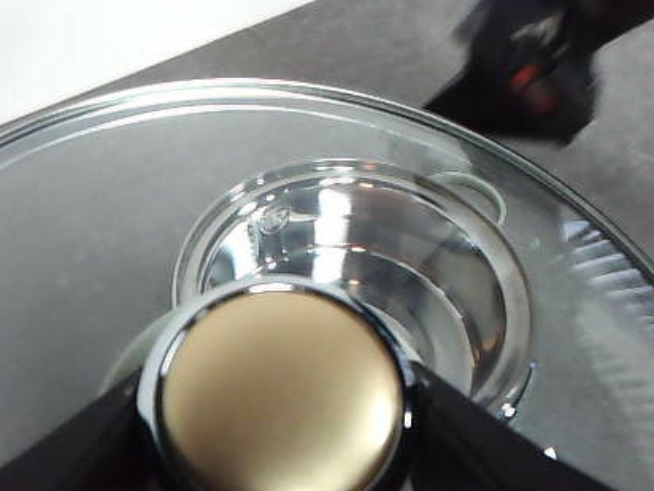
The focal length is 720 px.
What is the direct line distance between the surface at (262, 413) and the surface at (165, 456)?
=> 1.5 cm
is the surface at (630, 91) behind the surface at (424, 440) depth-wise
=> yep
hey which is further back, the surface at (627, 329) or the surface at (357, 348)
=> the surface at (627, 329)
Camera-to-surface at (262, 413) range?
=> 10.4 cm
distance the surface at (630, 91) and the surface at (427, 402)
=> 81.1 cm
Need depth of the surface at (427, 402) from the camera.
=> 11.3 cm
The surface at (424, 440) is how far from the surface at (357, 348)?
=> 1.8 cm
